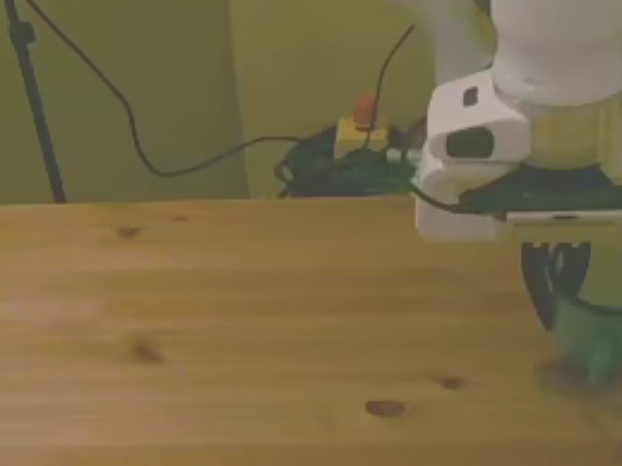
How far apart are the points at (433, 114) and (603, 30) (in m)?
0.131
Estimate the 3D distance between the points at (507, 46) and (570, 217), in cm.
14.2
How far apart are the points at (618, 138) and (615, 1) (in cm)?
9.9
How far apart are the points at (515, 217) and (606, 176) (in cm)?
6.7
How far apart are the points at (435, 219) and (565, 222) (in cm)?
8.9
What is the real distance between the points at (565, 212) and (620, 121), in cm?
8.1
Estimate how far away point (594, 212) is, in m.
0.641
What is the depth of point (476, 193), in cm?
64.6
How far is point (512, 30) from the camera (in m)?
0.546
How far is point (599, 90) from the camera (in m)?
0.560
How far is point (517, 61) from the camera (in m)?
0.562
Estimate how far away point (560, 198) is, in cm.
63.7
